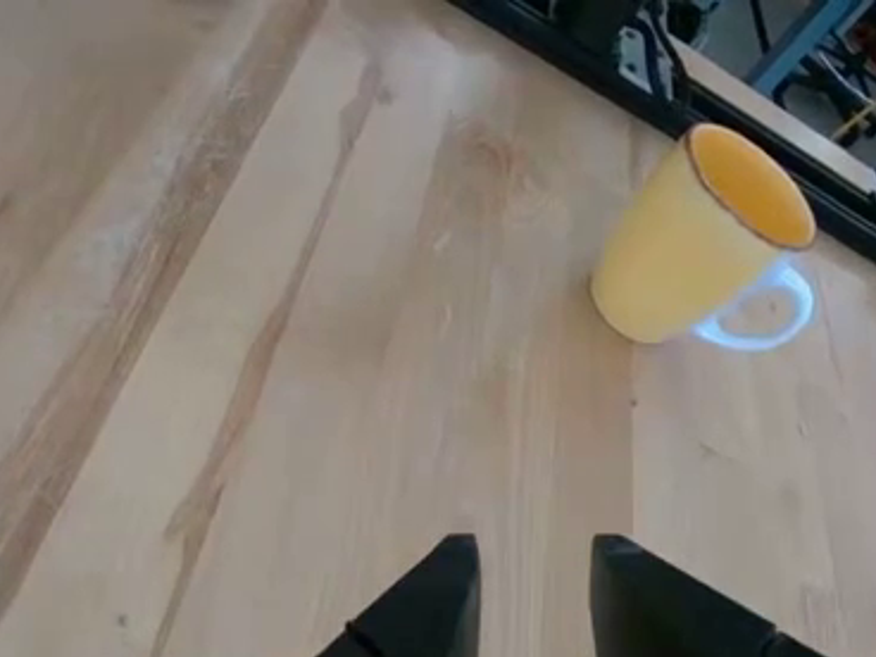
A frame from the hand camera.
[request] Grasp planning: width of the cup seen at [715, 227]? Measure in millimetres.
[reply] About 113 mm.
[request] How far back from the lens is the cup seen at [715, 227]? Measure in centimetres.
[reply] About 37.4 cm.
